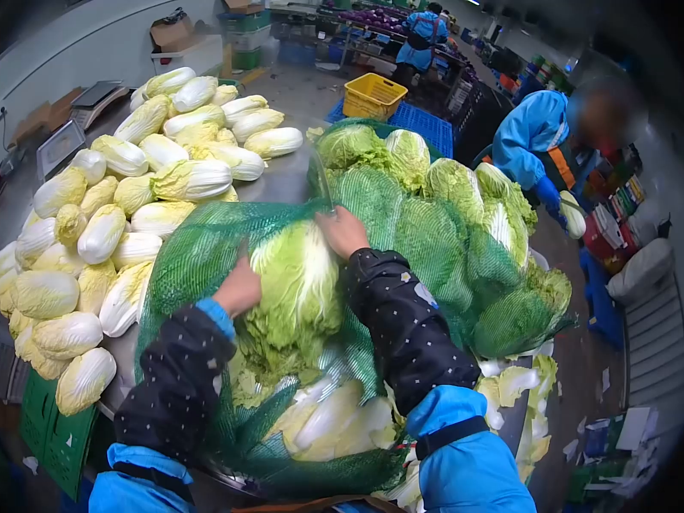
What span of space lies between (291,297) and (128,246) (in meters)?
0.446

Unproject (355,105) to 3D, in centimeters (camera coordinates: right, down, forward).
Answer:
(13.2, -130.9, 202.1)

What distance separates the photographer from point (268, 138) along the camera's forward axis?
0.736 meters

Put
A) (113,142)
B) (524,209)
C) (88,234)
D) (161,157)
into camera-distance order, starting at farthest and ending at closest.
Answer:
(524,209) → (161,157) → (113,142) → (88,234)

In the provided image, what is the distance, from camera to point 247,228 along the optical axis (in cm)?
41.3

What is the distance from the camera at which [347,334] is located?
2.011 ft

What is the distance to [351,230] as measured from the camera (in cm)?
39.7

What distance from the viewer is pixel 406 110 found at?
2638mm

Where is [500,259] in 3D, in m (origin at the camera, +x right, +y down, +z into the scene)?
(0.330, 0.008, 0.475)

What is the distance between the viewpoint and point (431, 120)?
2.654 meters

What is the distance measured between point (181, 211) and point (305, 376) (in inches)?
18.49

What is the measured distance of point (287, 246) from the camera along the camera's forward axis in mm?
400

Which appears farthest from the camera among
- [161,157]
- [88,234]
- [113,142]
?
[161,157]

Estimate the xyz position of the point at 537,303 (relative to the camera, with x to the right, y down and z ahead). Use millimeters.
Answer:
(445, 108, 469)

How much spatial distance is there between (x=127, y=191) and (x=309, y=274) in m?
0.515

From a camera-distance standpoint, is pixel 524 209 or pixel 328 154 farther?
pixel 524 209

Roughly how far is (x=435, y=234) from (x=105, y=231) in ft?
2.208

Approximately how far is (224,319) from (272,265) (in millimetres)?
113

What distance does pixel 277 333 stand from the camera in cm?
35.4

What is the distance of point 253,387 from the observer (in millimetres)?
430

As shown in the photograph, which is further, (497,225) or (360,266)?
(497,225)

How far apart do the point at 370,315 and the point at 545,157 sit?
1048 mm

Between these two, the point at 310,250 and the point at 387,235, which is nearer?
the point at 310,250
